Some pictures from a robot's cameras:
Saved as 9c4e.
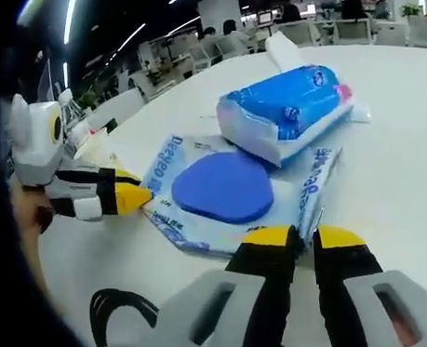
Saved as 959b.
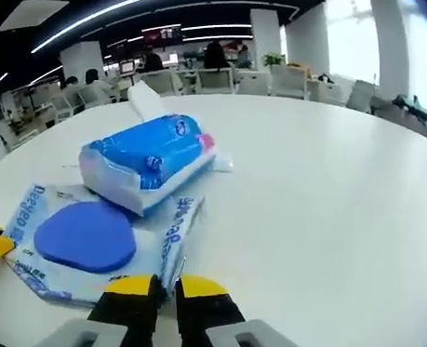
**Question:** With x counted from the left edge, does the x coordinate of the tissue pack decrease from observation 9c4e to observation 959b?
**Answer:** yes

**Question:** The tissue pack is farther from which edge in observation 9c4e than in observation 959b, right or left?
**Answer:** left

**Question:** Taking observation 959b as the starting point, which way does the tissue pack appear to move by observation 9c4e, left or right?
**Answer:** right

